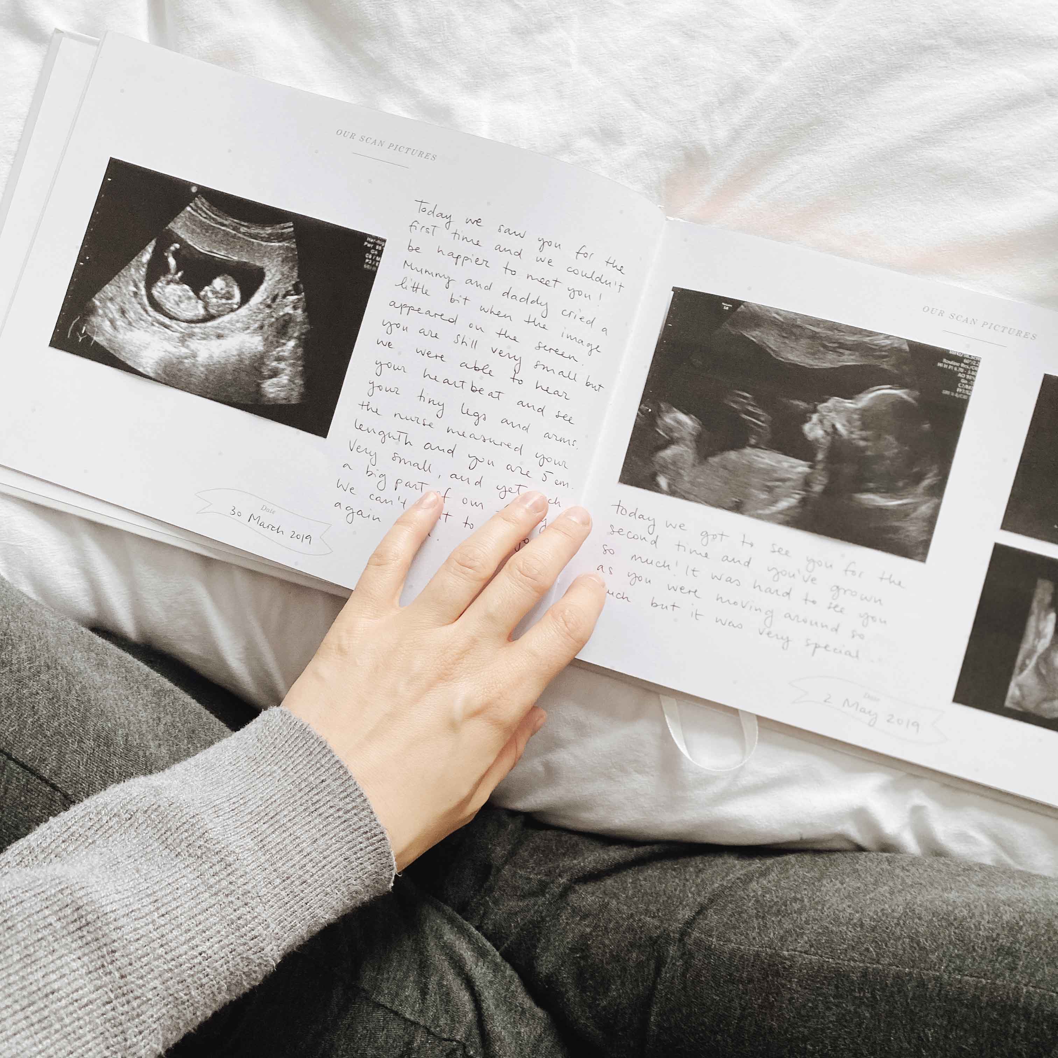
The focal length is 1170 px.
**Question:** Determine whether the ultrasound scan photo seen at x=801, y=421 is located at a distance greater than 690 mm from the camera.
a) Yes
b) No
**Answer:** b) No

**Question:** For this image, determine the depth of the spot at x=105, y=18.
a) 859 mm
b) 217 mm
c) 432 mm
**Answer:** c) 432 mm

**Question:** Estimate the camera's range to the spot at x=435, y=53.
a) 235 mm
b) 73 mm
c) 422 mm
d) 131 mm
**Answer:** c) 422 mm

**Question:** Next, the distance between the ultrasound scan photo seen at x=801, y=421 and the spot at x=1018, y=84.
a) 139 mm
b) 201 mm
c) 416 mm
d) 289 mm
**Answer:** a) 139 mm

**Question:** what is distance of the spot at x=955, y=442 to the camera
a) 157 mm
b) 406 mm
c) 252 mm
**Answer:** b) 406 mm

**Question:** From this vantage point, how far off is the spot at x=1018, y=84?
a) 788 mm
b) 407 mm
**Answer:** b) 407 mm

**Question:** What is the direct line distance between the spot at x=105, y=18 and the spot at x=955, y=442?
a) 231 mm
b) 344 mm
c) 514 mm
d) 154 mm
**Answer:** b) 344 mm

